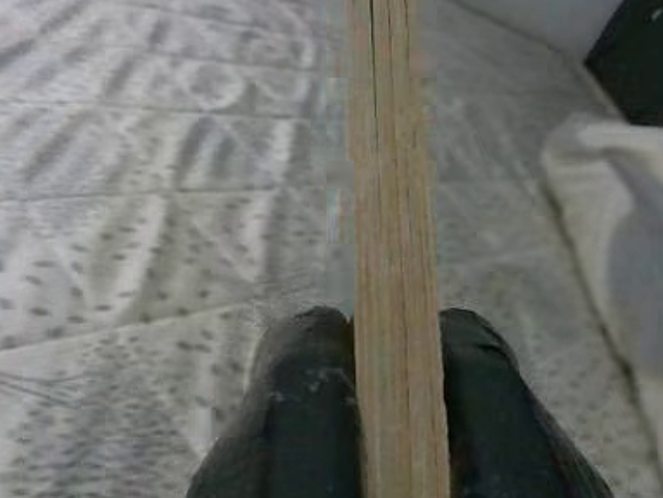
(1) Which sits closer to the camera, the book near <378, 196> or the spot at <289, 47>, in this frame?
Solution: It looks like the book near <378, 196> is nearer.
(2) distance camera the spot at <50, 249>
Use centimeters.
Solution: That's 37.4cm.
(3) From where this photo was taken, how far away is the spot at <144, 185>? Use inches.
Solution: Estimated at 18.1in.
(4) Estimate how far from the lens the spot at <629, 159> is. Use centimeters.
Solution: Somewhere near 64.0cm.
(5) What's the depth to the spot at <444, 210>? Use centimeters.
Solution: Depth: 64.3cm.
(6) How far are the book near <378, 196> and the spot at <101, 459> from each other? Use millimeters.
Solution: About 251mm.
